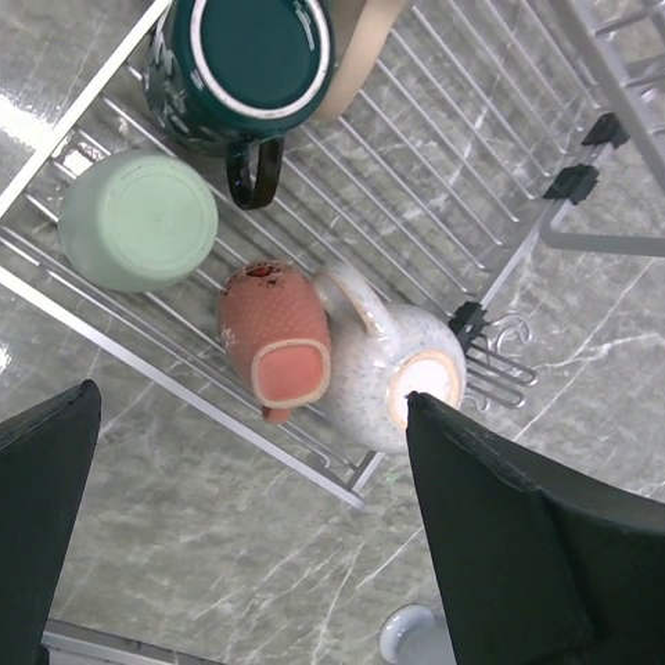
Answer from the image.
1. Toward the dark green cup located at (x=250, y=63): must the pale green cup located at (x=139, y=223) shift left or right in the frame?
right
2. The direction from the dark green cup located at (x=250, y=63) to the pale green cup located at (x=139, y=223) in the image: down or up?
down
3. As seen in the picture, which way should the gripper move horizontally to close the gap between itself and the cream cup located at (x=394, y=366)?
right
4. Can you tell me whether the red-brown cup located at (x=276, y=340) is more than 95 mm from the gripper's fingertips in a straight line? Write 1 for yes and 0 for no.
1
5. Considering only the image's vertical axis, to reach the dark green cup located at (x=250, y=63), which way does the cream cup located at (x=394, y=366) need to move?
up
